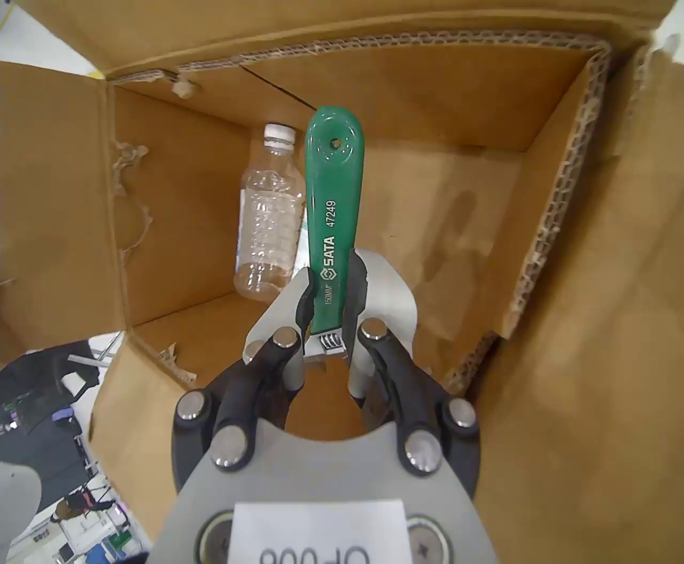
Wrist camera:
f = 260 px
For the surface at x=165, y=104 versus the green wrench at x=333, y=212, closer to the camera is the green wrench at x=333, y=212.
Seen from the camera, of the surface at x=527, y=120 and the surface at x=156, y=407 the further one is the surface at x=156, y=407.
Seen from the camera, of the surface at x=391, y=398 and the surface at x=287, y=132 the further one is the surface at x=287, y=132.
